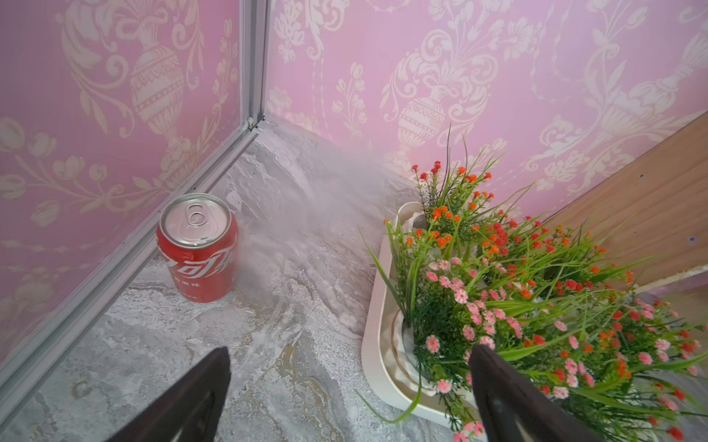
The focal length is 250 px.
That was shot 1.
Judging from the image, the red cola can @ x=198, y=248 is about 11.3 centimeters long.
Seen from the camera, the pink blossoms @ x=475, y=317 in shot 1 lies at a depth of 19.8 centimeters.
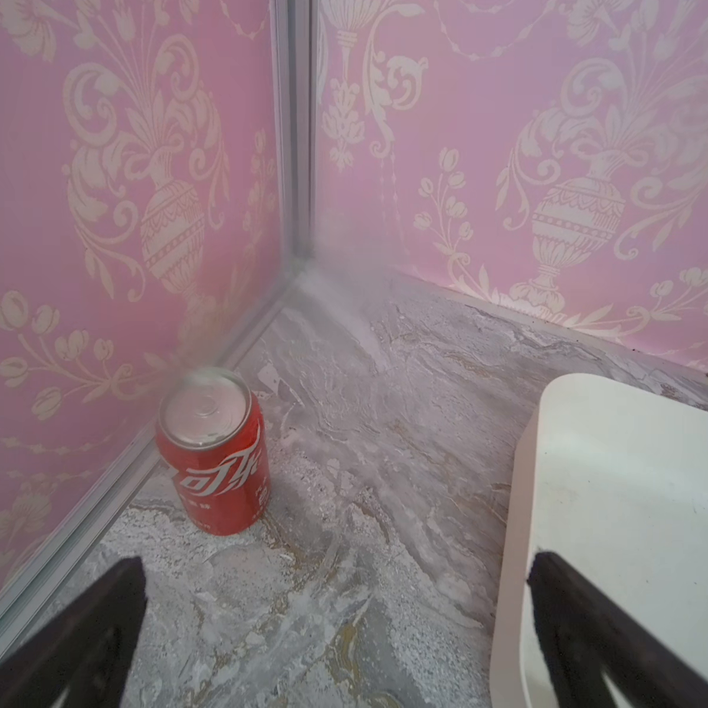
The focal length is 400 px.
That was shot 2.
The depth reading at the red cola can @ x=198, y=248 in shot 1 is 20.4 centimeters.
